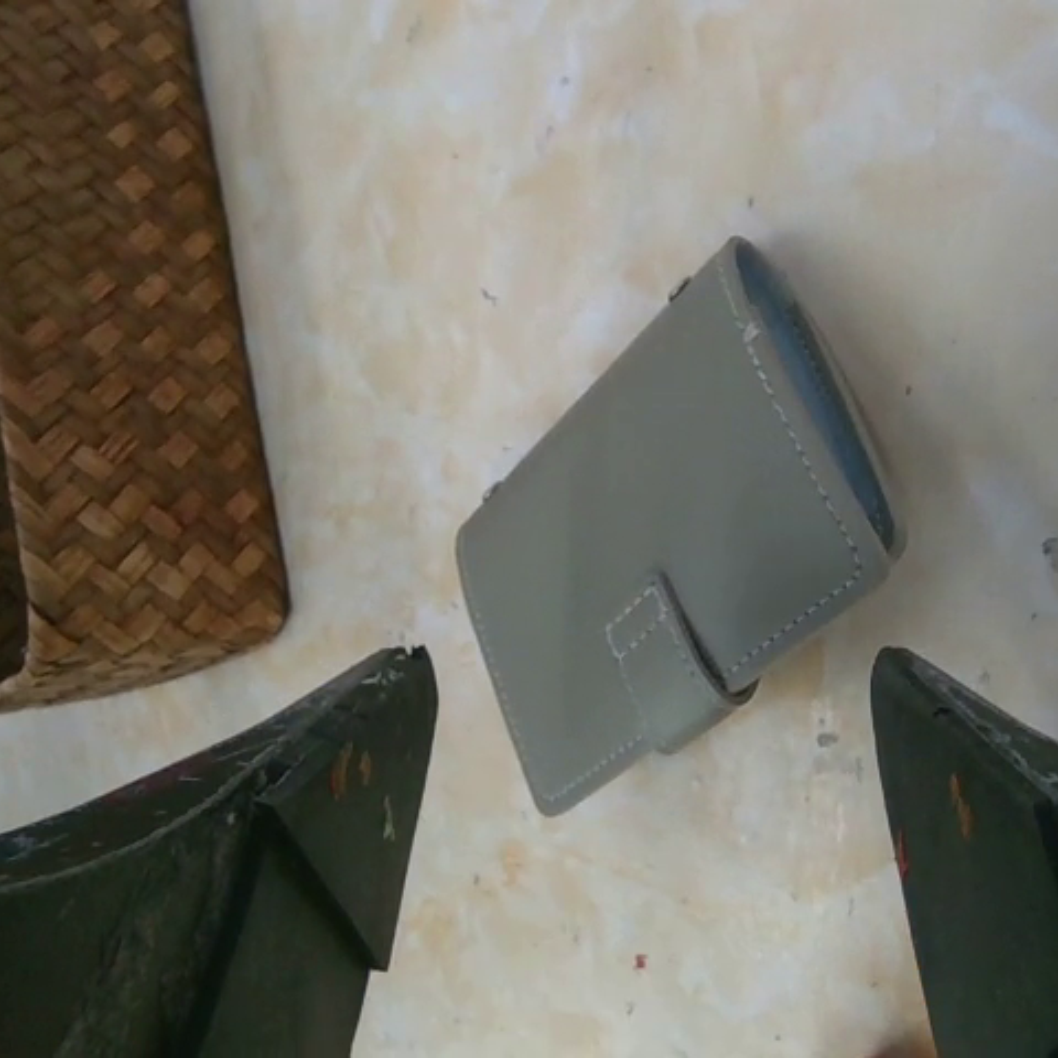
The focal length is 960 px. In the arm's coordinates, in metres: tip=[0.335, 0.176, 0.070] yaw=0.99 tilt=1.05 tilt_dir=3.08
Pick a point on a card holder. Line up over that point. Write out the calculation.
Card holder: at (686, 530)
Going straight down, the gripper lands at: (741, 650)
Offset right in the image ≈ -0.012 m
Offset up in the image ≈ 0.021 m
Image right, in the arm's axes = (cos(yaw), sin(yaw)) = (cos(0.99), sin(0.99)) = (0.549, 0.836)
Image up, in the arm's axes = (-sin(yaw), cos(yaw)) = (-0.836, 0.549)
Move = offset right * image right + offset up * image up = -0.012 * (0.549, 0.836) + 0.021 * (-0.836, 0.549) = (-0.024, 0.001) m
Target = tip + move = (0.335, 0.176) + (-0.024, 0.001) = (0.311, 0.177) m
Distance to move = sqrt((-0.024)^2 + 0.001^2) = 0.024 m
Lined up before the move (within 0.02 m)? 0.024 >= 0.02, so no
